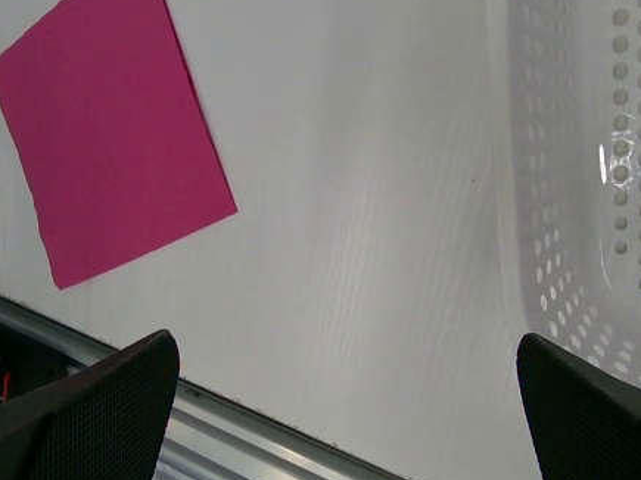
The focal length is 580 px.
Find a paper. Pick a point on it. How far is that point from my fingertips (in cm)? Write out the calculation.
Where the fingertips would meet: pixel (343, 343), depth ~ 14.9 cm
Paper: pixel (95, 89), depth ~ 43.0 cm
Ahead = object depth - fingertip depth = 43.0 - 14.9 = 28.1 cm
Right of the fingertips ~ -19.2 cm
Down from the fingertips ~ -15.6 cm
Total distance = sqrt(ahead**2 + right**2 + down**2) = sqrt(28.1**2 + (-19.2)**2 + (-15.6)**2) = 37.4 cm
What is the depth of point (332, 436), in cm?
38.4
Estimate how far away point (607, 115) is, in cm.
27.3
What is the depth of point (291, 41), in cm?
34.8
